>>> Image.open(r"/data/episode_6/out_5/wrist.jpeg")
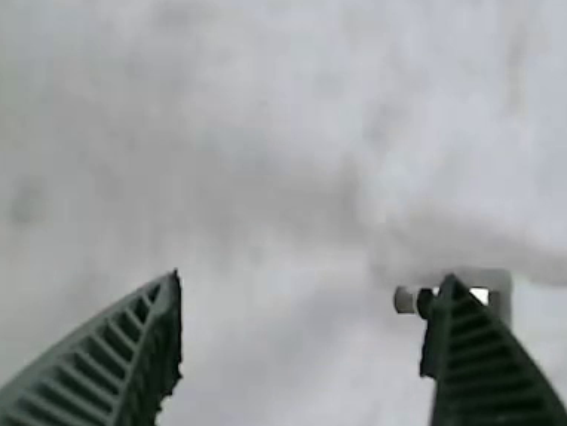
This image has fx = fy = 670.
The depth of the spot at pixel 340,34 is 13.4 centimetres.
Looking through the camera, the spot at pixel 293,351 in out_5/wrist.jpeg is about 14.6 centimetres away.
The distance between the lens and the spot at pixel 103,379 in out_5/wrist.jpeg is 9.0 centimetres.
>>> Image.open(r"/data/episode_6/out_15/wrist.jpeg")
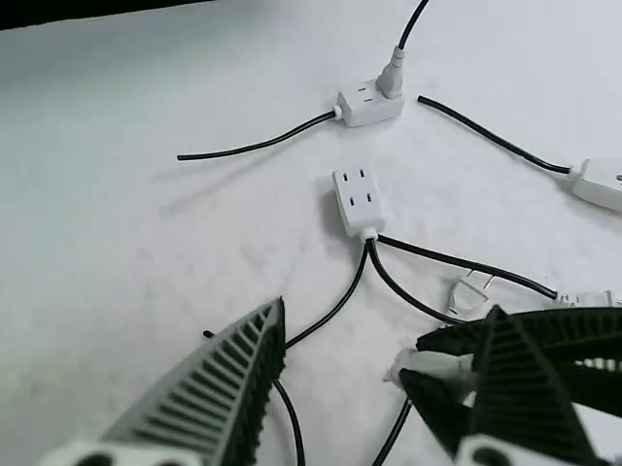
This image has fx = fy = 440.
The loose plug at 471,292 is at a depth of 28.7 centimetres.
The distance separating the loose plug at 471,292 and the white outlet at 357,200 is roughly 9.6 centimetres.
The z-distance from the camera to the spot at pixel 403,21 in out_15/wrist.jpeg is 41.5 centimetres.
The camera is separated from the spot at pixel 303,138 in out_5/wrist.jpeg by 13.8 centimetres.
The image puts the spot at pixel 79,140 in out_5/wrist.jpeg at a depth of 13.6 centimetres.
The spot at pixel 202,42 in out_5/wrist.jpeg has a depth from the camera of 13.3 centimetres.
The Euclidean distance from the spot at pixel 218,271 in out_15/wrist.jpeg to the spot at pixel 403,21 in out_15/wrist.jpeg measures 29.7 centimetres.
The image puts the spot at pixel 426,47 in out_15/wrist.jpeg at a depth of 40.0 centimetres.
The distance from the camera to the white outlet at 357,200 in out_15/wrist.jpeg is 29.4 centimetres.
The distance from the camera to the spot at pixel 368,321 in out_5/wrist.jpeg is 14.6 centimetres.
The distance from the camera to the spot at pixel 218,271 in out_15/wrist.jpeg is 29.0 centimetres.
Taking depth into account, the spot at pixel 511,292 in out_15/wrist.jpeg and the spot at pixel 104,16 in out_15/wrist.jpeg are 41.9 centimetres apart.
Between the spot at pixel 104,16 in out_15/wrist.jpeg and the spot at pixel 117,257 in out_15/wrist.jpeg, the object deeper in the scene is the spot at pixel 104,16 in out_15/wrist.jpeg.
